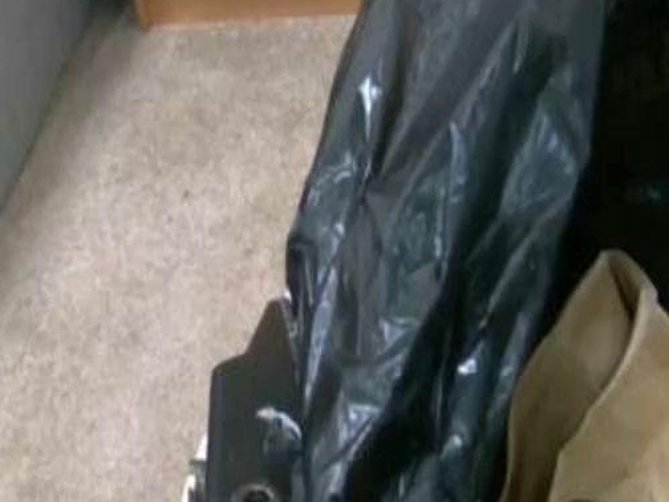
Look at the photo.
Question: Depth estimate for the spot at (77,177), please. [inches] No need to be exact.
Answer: Somewhere near 29 inches.

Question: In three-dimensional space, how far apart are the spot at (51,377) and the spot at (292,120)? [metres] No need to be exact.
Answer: Somewhere around 0.36 metres.

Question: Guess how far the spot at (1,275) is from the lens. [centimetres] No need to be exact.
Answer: The camera is 65 centimetres from the spot at (1,275).

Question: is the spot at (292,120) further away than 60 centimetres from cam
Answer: yes

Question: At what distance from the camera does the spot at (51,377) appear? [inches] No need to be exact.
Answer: The depth is 22 inches.

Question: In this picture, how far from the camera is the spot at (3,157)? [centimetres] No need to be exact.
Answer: 72 centimetres.

